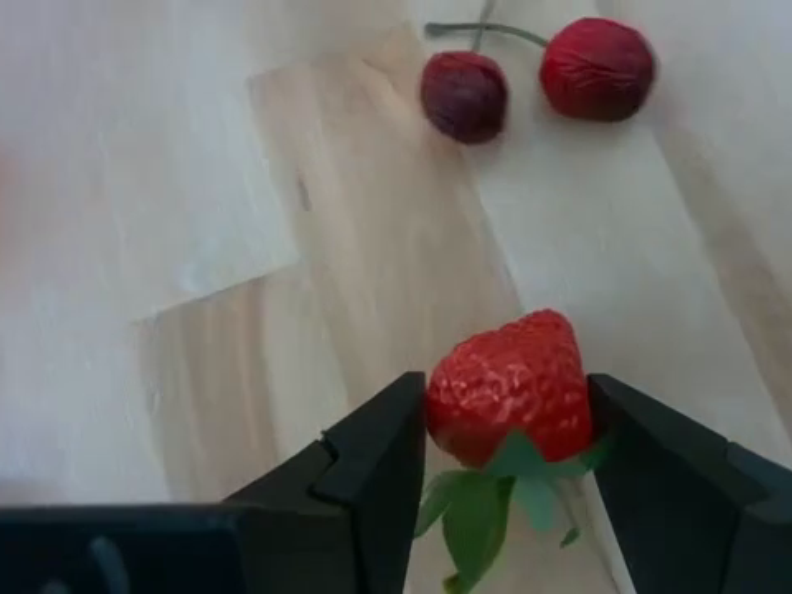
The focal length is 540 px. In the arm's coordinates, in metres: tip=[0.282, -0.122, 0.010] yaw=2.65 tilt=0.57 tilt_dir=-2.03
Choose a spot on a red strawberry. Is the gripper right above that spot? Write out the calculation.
Red strawberry: pixel (507, 388)
Going straight down, the gripper lands at: (507, 395)
Error right in the picture ~ -0.001 m
Error up in the picture ~ 0.000 m
Picture right, in the arm's axes = (cos(yaw), sin(yaw)) = (cos(2.65), sin(2.65)) = (-0.882, 0.472)
Picture up, in the arm's axes = (-sin(yaw), cos(yaw)) = (-0.472, -0.882)
Move = error right * picture right + error up * picture up = -0.001 * (-0.882, 0.472) + 0.000 * (-0.472, -0.882) = (0.001, 0.000) m
New position = tip + move = (0.282, -0.122) + (0.001, 0.000) = (0.283, -0.122) m
Length of the move = sqrt(0.001**2 + 0.000**2) = 0.001 m
Lined up (within 0.02 m)? 0.001 < 0.02, so yes
